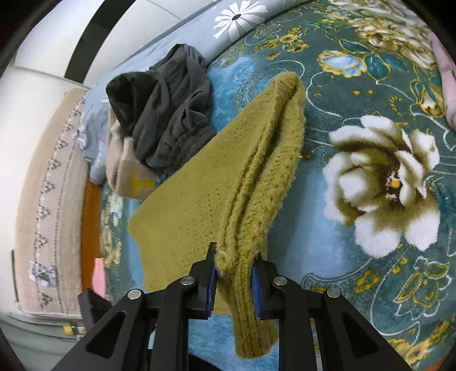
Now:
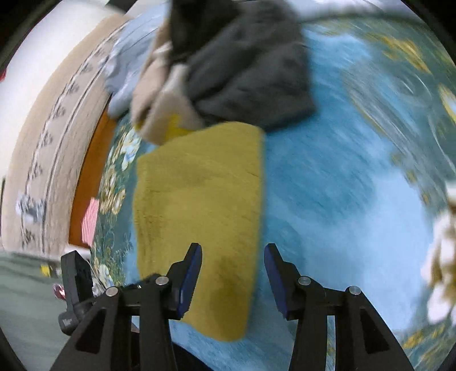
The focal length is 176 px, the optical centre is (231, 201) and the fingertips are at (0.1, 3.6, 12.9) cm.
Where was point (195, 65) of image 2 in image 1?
[136, 135]
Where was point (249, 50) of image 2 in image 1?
[165, 113]
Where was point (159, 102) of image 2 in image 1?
[121, 168]
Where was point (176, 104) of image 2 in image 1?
[132, 166]
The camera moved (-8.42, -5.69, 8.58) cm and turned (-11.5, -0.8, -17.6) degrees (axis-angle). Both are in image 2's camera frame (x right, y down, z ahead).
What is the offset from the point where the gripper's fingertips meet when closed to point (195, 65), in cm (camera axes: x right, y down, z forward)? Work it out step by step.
Match in image 1: (136, 135)
Lens distortion: too large to triangulate
Depth ≈ 19.8 cm
Right of the camera ≈ -5.3 cm
Down from the camera ≈ -19.9 cm
Offset = (right, down, depth) − fingertips = (-5.3, -19.9, 19.8) − (0.1, 3.6, 12.9) = (-5.4, -23.5, 6.9) cm
Would closing now pinch that exact spot? no
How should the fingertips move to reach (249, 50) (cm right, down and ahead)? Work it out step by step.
Match in image 1: (165, 113)
Lens distortion: too large to triangulate
Depth ≈ 16.9 cm
Right of the camera ≈ 2.4 cm
Down from the camera ≈ -20.1 cm
Offset = (right, down, depth) − fingertips = (2.4, -20.1, 16.9) − (0.1, 3.6, 12.9) = (2.3, -23.7, 4.0) cm
Would closing now pinch that exact spot? no
